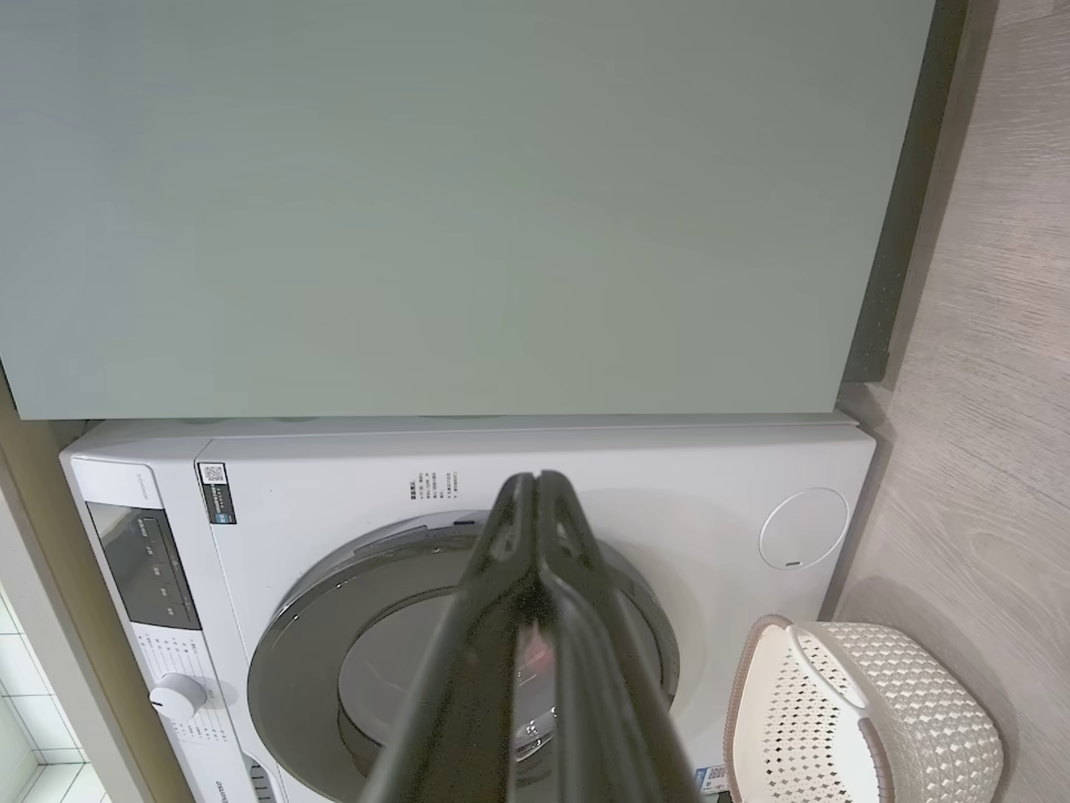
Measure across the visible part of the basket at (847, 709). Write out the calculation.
Actual size ≈ 28.5 cm
Edge pixels: (729, 709), (982, 709)
Size in pixels = 982 - 729 = 253 px
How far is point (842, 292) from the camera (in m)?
0.558
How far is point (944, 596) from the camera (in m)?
0.573
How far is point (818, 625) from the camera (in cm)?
58.5
